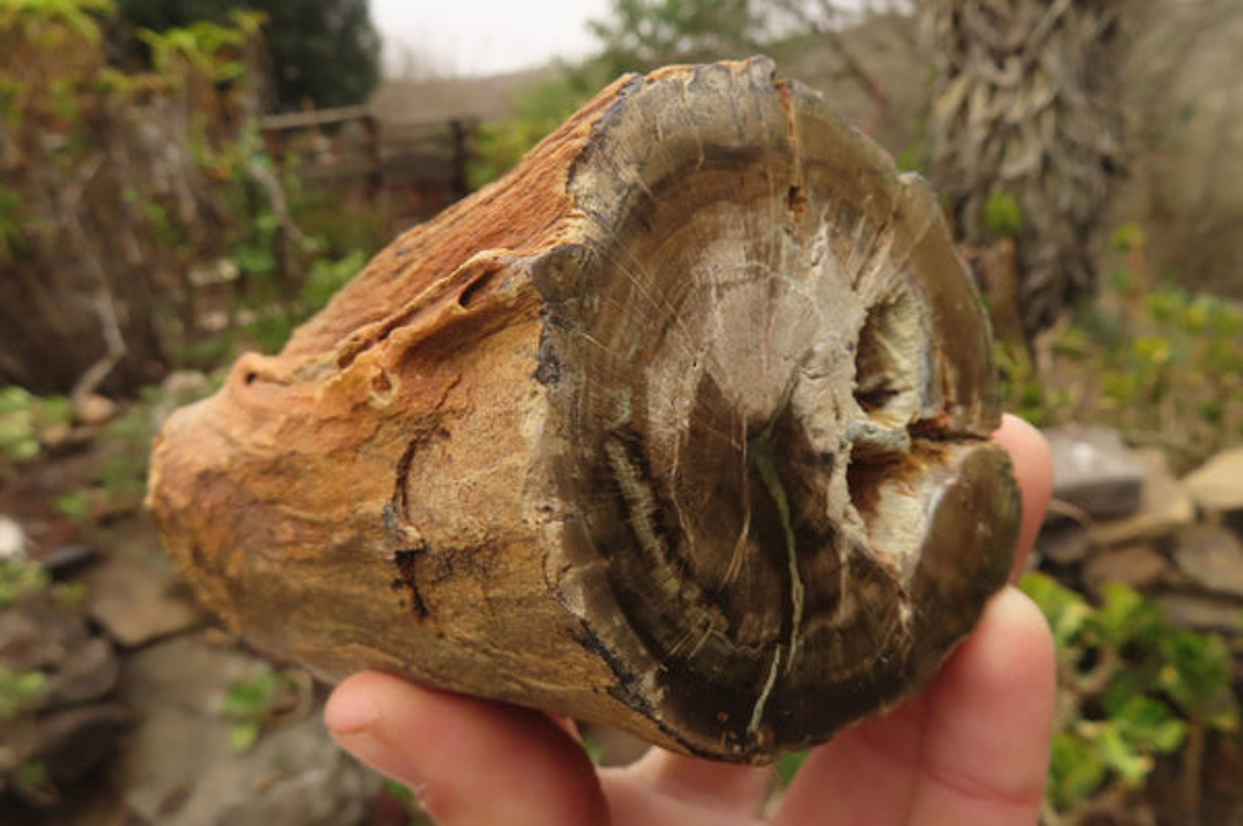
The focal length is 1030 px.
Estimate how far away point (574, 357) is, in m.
0.373
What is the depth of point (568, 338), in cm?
37.2
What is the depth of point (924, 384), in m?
0.453
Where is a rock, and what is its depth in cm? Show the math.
Pixel: (139, 601)
Opposite edges: (85, 582), (204, 617)
Span in pixels = √((204 − 85)² + (617 − 582)²) = 124 px
Actual span ≈ 13.1 cm
Distance from the camera = focal length × actual span ÷ span in pixels = 1030 × 13.1 ÷ 124 = 108.8 cm
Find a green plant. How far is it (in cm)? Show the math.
Pixel: (257, 704)
Opposite edges: (228, 738), (286, 671)
Span in pixels = √((286 − 228)² + (738 − 671)²) = 89 px
Actual span ≈ 8.5 cm
Distance from the camera = focal length × actual span ÷ span in pixels = 1030 × 8.5 ÷ 89 = 98.4 cm
